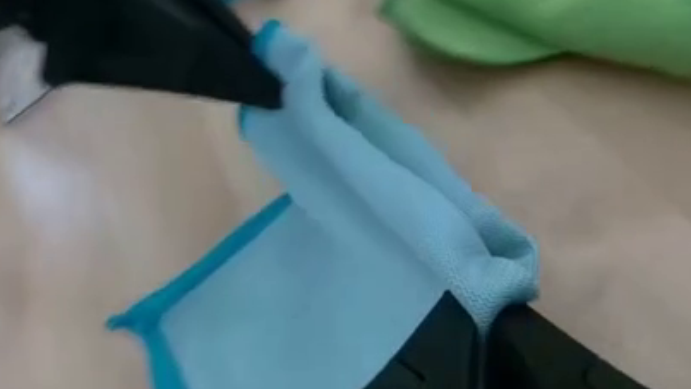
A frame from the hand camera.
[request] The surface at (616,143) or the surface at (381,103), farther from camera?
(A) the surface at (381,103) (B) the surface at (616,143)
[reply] (A)
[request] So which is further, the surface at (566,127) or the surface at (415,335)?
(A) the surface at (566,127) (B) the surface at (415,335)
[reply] (A)
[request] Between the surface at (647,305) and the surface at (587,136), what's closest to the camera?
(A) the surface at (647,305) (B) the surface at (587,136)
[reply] (A)
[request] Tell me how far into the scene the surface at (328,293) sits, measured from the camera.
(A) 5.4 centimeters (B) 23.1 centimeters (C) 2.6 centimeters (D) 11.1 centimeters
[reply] (B)
